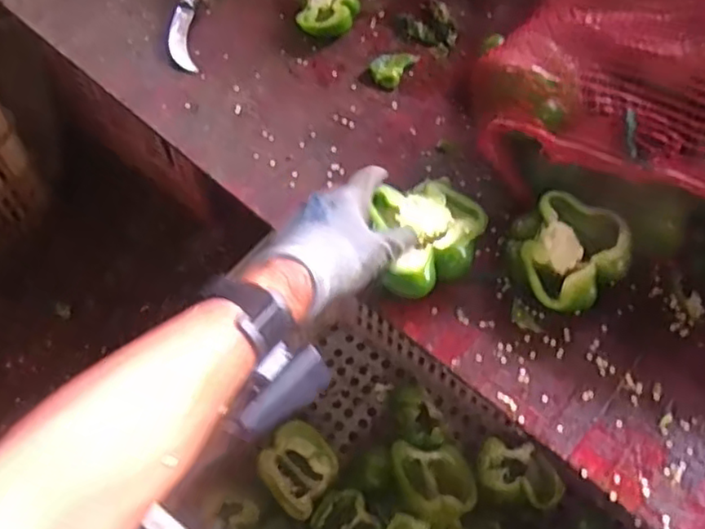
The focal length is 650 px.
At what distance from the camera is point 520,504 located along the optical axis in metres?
0.778

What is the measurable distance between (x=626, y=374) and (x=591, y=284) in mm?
77

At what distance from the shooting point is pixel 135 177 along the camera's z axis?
3.394ft

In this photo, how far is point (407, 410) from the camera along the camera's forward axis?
791 mm

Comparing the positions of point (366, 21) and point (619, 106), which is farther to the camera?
point (366, 21)

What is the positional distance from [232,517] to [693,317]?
0.519 metres

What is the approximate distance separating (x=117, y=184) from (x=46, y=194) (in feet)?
0.348

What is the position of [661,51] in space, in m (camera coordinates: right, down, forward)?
(0.228, -0.157, 0.474)

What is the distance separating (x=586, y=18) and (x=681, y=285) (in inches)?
9.47

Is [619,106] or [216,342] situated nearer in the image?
[216,342]

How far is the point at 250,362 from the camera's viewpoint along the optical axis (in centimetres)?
37.0

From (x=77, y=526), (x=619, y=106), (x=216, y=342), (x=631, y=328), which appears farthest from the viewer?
(x=631, y=328)

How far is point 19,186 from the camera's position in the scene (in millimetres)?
985

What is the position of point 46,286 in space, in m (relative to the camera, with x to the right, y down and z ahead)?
(-0.500, 0.035, 1.073)

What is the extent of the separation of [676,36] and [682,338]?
9.50 inches

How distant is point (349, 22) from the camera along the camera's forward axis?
2.301 ft

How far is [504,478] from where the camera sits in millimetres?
765

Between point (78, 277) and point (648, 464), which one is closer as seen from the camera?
point (648, 464)

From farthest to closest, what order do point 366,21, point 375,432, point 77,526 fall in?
point 375,432, point 366,21, point 77,526

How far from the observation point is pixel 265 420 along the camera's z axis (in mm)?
394

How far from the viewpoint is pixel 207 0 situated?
75.2cm

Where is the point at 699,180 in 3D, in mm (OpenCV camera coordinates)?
(249, -61, 463)

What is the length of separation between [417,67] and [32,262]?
0.718 metres
